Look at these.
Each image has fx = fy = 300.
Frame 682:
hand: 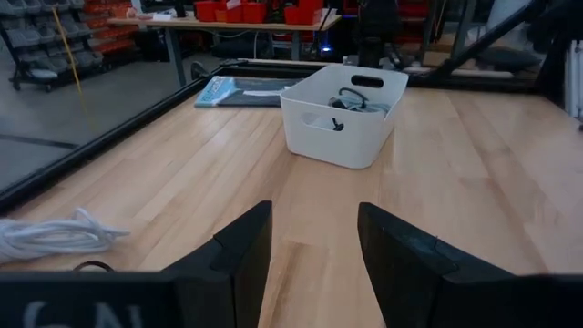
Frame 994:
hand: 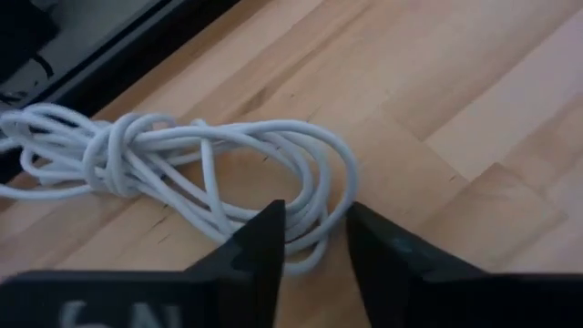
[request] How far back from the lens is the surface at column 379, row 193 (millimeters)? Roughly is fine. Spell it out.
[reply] one hundred twelve millimetres
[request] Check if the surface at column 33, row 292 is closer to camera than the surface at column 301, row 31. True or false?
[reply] true
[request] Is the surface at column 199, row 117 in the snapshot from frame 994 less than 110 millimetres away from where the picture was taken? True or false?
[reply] false
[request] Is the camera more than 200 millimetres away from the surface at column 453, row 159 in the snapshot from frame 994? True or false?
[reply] false
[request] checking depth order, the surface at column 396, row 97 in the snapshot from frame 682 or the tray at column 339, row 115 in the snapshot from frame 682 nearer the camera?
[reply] the tray at column 339, row 115 in the snapshot from frame 682
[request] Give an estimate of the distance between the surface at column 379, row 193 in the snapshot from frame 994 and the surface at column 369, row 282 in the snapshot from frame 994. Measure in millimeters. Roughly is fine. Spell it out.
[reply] thirty-eight millimetres
